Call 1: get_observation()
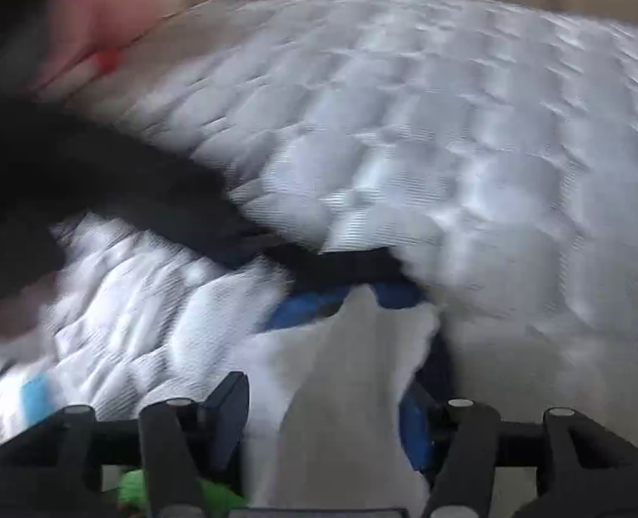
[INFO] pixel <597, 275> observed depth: 0.226 m.
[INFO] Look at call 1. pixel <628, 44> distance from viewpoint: 0.381 m.
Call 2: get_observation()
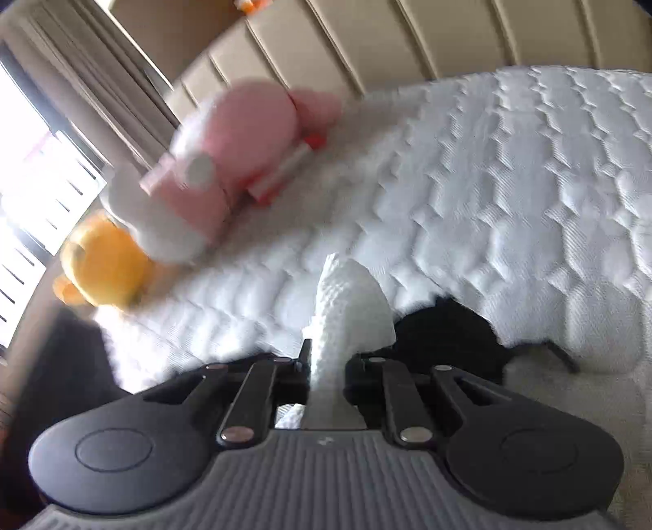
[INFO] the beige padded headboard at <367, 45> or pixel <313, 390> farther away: The beige padded headboard at <367, 45>.
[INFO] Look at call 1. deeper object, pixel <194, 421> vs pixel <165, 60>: Pixel <165, 60>.
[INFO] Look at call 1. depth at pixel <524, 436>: 0.080 m.
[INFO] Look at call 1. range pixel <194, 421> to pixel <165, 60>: 0.521 m.
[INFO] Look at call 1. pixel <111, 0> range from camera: 0.496 m.
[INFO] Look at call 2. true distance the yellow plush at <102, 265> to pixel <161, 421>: 0.623 m.
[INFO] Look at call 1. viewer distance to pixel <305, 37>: 0.464 m.
